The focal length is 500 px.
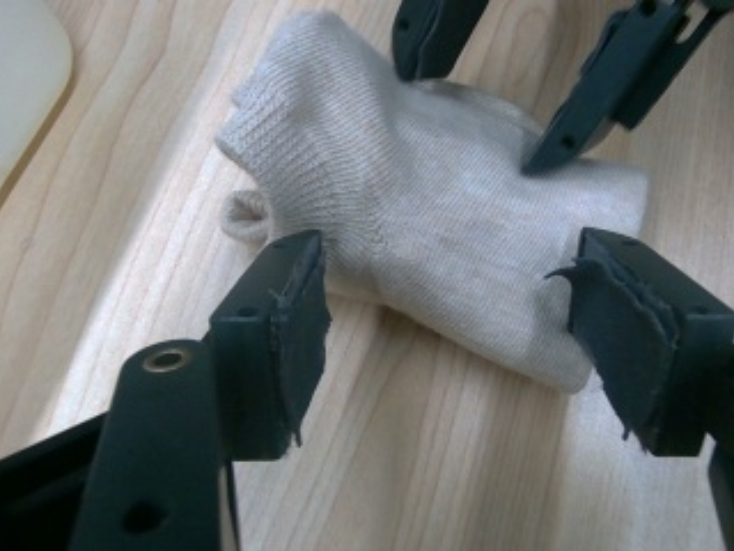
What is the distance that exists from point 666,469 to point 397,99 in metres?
0.098

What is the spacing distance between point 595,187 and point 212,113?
11.3 centimetres

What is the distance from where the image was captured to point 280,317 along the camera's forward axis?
68 millimetres

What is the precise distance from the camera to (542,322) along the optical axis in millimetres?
88

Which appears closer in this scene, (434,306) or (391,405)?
(434,306)

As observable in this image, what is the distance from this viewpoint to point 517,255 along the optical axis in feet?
0.293

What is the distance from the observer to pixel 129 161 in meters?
0.151

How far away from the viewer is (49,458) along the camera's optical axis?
59 millimetres

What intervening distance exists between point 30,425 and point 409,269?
0.103 metres

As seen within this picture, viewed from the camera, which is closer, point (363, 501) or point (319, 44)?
point (319, 44)

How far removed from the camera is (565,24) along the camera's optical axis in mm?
147

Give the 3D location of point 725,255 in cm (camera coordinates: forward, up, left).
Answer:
(11.7, 0.5, -9.1)

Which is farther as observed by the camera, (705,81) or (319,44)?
(705,81)

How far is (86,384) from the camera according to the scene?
0.424 feet

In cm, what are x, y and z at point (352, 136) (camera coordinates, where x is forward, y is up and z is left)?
(8.6, 2.4, 0.2)

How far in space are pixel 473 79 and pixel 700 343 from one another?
0.363ft

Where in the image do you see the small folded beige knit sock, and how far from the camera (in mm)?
[434, 216], 89 mm

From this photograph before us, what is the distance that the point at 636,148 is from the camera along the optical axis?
13.0cm
